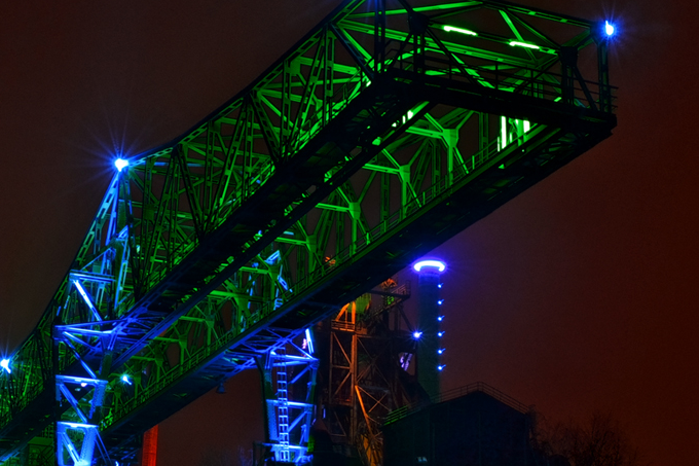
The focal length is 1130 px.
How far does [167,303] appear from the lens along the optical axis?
137 feet

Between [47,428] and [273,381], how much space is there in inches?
1252

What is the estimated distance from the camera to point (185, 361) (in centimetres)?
5233

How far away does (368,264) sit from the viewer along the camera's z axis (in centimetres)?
3677

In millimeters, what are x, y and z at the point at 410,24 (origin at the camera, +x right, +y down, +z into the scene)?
(1484, -5071, 27554)

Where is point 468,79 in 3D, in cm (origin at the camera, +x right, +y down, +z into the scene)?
(295, -380, 2818)

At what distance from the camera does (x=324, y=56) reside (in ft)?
101

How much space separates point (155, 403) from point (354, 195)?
21202 mm

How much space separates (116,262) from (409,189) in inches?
645

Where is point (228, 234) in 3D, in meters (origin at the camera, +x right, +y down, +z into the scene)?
(-3.82, 0.03, 35.57)

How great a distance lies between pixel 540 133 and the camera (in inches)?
1149

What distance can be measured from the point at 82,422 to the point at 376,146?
19.6m

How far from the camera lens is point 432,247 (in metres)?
34.9

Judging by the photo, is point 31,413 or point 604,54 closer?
point 604,54

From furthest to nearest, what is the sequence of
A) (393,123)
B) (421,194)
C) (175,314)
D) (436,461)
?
(436,461)
(175,314)
(421,194)
(393,123)

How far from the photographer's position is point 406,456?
197 feet

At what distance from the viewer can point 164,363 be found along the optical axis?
58.2m

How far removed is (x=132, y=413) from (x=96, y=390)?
14.4 m

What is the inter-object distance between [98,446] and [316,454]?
29.2 meters

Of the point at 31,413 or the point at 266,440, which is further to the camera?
the point at 31,413

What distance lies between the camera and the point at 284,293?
42975mm

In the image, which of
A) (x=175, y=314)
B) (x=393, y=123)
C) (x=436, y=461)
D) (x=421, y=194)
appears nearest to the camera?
(x=393, y=123)

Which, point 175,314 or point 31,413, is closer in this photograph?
point 175,314
